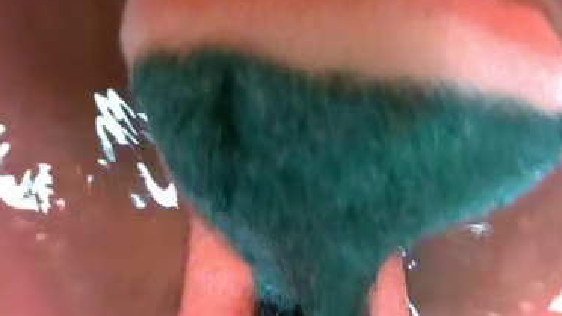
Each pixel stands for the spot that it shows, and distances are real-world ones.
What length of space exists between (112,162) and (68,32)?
0.024m

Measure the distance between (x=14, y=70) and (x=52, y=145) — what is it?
14 millimetres

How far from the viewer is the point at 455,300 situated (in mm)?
102

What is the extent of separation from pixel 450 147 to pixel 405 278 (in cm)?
3.8

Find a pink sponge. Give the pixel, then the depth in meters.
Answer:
(340, 156), 0.068 meters

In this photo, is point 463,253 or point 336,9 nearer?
point 336,9

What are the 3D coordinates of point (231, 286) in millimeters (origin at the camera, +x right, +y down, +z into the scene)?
(-9, 23, 90)

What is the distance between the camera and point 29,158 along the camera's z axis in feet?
0.297

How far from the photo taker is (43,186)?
0.309 ft

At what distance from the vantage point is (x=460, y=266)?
0.096 m

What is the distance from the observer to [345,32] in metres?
0.066

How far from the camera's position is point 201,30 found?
2.67 inches

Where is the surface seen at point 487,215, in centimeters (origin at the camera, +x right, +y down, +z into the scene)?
(3.9, 1.1, 8.8)

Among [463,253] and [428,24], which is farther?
[463,253]

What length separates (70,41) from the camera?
0.256 ft

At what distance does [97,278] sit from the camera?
0.105 metres

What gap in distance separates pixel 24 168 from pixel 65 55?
2.5cm

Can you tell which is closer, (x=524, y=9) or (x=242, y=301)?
(x=524, y=9)
